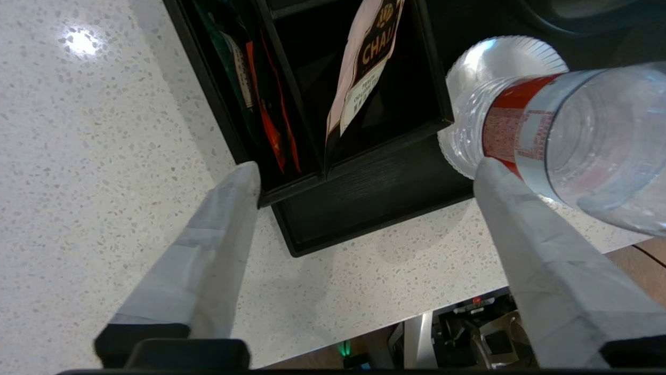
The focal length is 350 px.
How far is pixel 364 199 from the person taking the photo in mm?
279

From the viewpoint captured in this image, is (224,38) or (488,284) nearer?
(224,38)

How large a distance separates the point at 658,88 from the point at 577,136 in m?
0.030

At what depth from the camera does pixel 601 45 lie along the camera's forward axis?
0.877 ft

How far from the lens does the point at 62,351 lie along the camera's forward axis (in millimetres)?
295

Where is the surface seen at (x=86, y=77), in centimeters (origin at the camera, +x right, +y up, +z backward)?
(-17.5, 7.8, -24.9)

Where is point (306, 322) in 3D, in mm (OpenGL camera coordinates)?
(-23, -120, -308)

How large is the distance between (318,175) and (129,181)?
169mm

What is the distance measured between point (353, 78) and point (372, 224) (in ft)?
0.489

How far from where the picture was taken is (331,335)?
313mm

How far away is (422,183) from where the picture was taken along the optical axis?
28.0 centimetres

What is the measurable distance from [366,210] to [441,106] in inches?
4.27

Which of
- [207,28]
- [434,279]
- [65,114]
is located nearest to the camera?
[207,28]

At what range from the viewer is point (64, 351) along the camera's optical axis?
0.295m

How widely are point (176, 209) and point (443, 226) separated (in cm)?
21.9

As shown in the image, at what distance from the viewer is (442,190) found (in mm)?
282

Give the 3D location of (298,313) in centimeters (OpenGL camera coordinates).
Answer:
(-3.0, -11.1, -30.5)

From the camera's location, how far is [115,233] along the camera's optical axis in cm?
27.5

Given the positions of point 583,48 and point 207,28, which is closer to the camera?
point 207,28

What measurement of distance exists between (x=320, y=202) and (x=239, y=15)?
0.145 metres

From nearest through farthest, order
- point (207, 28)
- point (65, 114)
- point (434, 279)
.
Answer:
point (207, 28) < point (65, 114) < point (434, 279)

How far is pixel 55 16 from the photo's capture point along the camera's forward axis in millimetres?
240
